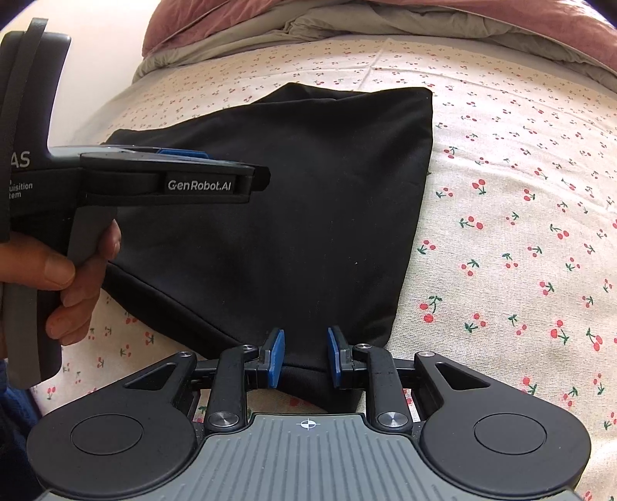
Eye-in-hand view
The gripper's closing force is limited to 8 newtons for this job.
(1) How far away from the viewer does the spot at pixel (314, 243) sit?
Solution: approx. 18.4 cm
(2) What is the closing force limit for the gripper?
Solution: The closing force limit is 8 newtons.
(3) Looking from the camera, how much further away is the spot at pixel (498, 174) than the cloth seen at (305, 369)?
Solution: approx. 7.3 cm
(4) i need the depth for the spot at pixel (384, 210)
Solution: approx. 20.5 cm
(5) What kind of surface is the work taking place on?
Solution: A bed with a patterned sheet
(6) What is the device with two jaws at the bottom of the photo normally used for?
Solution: Gripping and picking up objects
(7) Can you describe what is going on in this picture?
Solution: A hand-held gripper with two blue-tipped jaws is positioned at the near edge of a piece of black fabric. The fabric is spread over a pale sheet with a small red cherry print, and bunched covers lie at the far side. A person's hand and part of another dark device can be seen on the left.
